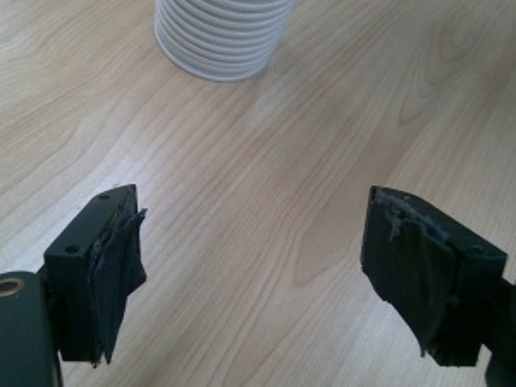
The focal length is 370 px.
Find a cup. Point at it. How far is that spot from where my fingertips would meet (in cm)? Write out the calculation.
Where the fingertips would meet: at (248, 213), depth ≈ 11.2 cm
Cup: at (219, 35), depth ≈ 18.2 cm
Ahead = object depth - fingertip depth = 18.2 - 11.2 = 7.0 cm
Right of the fingertips ≈ -0.8 cm
Down from the fingertips ≈ -8.6 cm
Distance = √(ahead² + right² + down²) = √(7.0² + (-0.8)² + (-8.6)²) = 11.1 cm
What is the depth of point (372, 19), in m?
0.260
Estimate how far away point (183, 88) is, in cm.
20.4
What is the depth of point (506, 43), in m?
0.283
